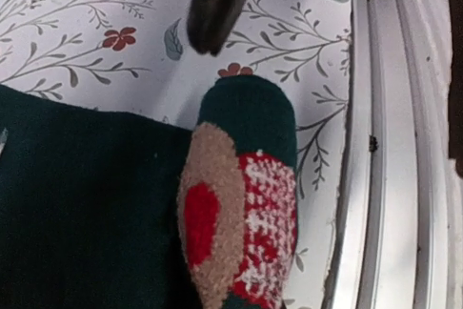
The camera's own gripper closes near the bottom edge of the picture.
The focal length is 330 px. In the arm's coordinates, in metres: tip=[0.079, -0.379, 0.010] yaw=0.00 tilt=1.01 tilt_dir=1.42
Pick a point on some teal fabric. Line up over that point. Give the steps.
Teal fabric: pixel (77, 260)
Spot straight below the gripper: (240, 296)
Gap right in the image ≈ -0.053 m
Gap up in the image ≈ 0.007 m
Image right, in the arm's axes = (cos(yaw), sin(yaw)) = (cos(0.00), sin(0.00)) = (1.000, 0.000)
Image up, in the arm's axes = (-sin(yaw), cos(yaw)) = (0.000, 1.000)
Move = gap right × image right + gap up × image up = -0.053 × (1.000, 0.000) + 0.007 × (0.000, 1.000) = (-0.053, 0.007) m
Goal = tip + move = (0.079, -0.379) + (-0.053, 0.007) = (0.026, -0.372) m
Distance to move = √((-0.053)² + 0.007²) = 0.053 m
Lined up to begin with (within 0.02 m)? 0.053 ≥ 0.02, so no
